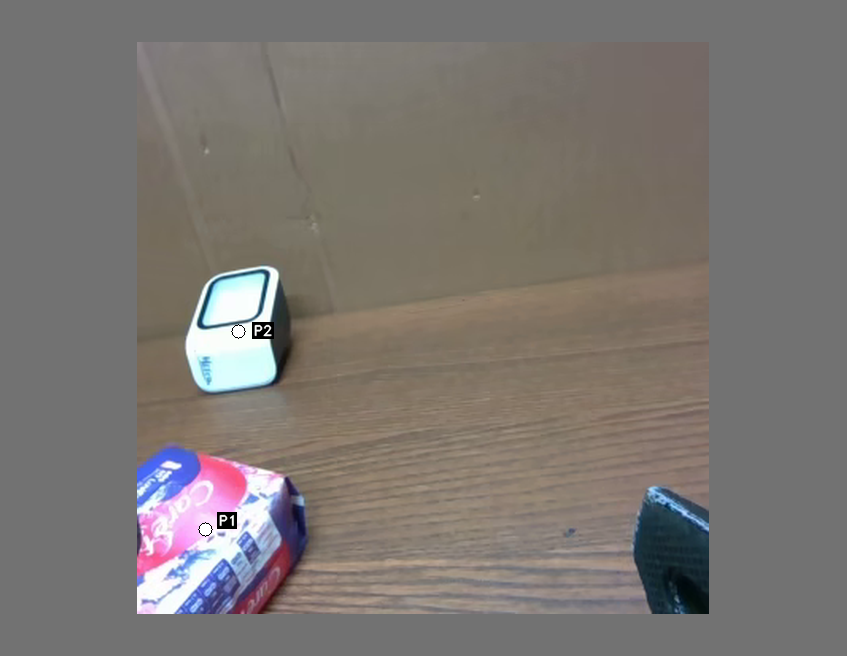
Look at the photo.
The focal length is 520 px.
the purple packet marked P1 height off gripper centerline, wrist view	Down by 14.5 centimetres.
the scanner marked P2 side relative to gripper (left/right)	Left.
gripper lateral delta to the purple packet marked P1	Left by 9.7 centimetres.
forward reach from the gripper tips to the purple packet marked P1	13.5 centimetres.
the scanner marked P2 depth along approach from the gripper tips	38.7 centimetres.
